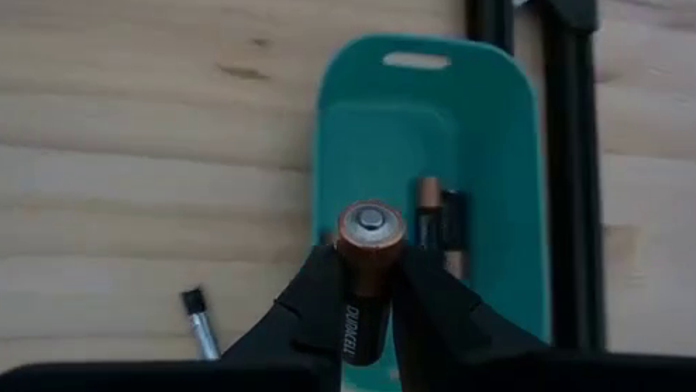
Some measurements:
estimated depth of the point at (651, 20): 33.1 centimetres
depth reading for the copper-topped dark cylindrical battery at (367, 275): 9.6 centimetres
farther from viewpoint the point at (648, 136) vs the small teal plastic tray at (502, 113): The point at (648, 136)
